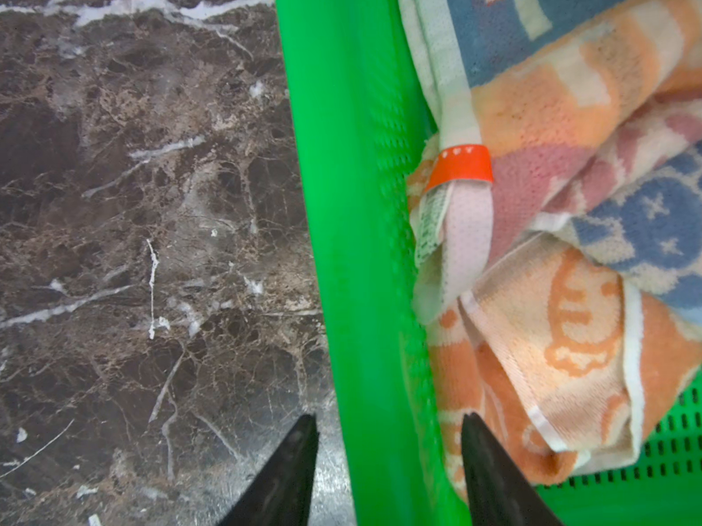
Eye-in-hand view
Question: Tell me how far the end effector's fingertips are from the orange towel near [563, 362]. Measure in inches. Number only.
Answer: 3.1

